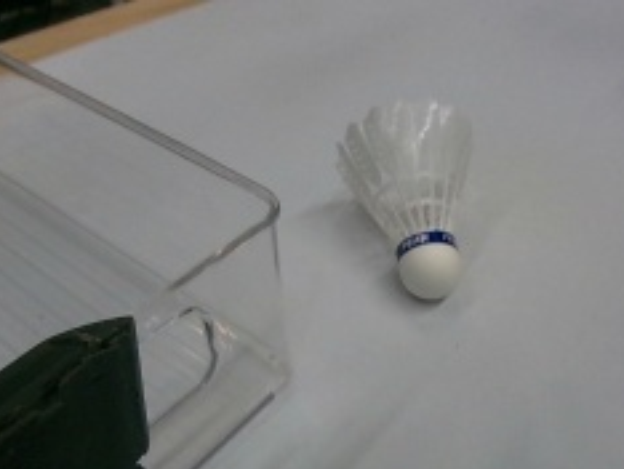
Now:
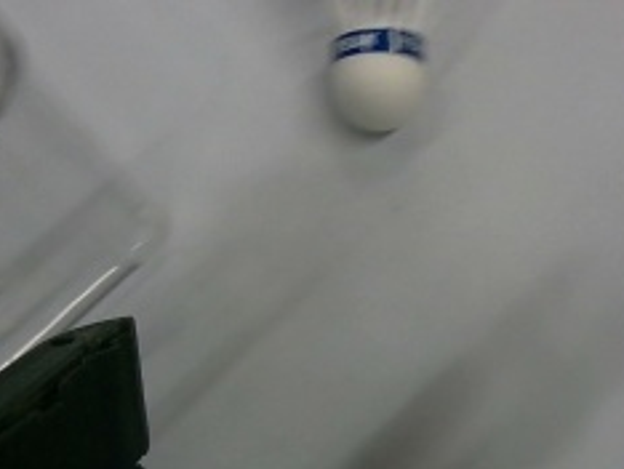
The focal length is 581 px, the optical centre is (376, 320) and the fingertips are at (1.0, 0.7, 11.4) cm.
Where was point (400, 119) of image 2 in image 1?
[449, 289]
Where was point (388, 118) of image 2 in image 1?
[441, 288]
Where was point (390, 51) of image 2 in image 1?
[439, 242]
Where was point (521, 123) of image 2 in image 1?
[529, 289]
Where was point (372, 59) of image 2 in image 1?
[428, 248]
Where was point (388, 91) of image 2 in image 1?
[440, 268]
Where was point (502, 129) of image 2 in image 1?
[517, 293]
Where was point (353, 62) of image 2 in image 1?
[415, 252]
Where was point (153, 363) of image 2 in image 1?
out of view
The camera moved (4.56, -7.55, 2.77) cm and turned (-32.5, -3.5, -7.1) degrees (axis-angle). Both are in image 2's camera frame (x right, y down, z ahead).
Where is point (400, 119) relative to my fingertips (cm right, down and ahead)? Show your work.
Same point in image 1: (449, 289)
Lens distortion: small
Without the rotation = (449, 289) rotated by (32.5, 3.5, 7.1) degrees = (535, -81)
Disparity in y = -81 - 119 = -200 px
Pixels from centre = -81 - 320 = -401 px
Depth = (focal length * move down - pixels from centre * move ahead) / disparity = (581 * (-7.55) - (-401) * 2.77) / (-200) = (-4386.55 - (-1110.77)) / (-200) = -3275.78 / (-200) = 16.4 cm
Right of the camera = (x - centre x) * depth / focal length = (400 - 376) * 16.4 / 581 = 0.7 cm
Down from the camera = (y - centre y) * depth / focal length = (119 - 320) * 16.4 / 581 = -5.7 cm
From the fingertips = (right, down, depth) - fingertips = (0.7, -5.7, 16.4) - (1.0, 0.7, 11.4) = (-0.3, -6.4, 5.0) cm
Would closing now pinch that exact spot? no
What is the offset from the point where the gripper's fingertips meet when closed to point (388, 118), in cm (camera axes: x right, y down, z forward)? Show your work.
Same point in image 1: (441, 288)
Lens distortion: small
Without the rotation = (441, 288) rotated by (32.5, 3.5, 7.1) degrees = (525, -84)
Disparity in y = -84 - 118 = -202 px
Pixels from centre = -84 - 320 = -404 px
Depth = (focal length * move down - pixels from centre * move ahead) / disparity = (581 * (-7.55) - (-404) * 2.77) / (-202) = (-4386.55 - (-1119.08)) / (-202) = -3267.47 / (-202) = 16.2 cm
Right of the camera = (x - centre x) * depth / focal length = (388 - 376) * 16.2 / 581 = 0.3 cm
Down from the camera = (y - centre y) * depth / focal length = (118 - 320) * 16.2 / 581 = -5.6 cm
From the fingertips = (right, down, depth) - fingertips = (0.3, -5.6, 16.2) - (1.0, 0.7, 11.4) = (-0.7, -6.3, 4.8) cm
Would closing now pinch that exact spot? no
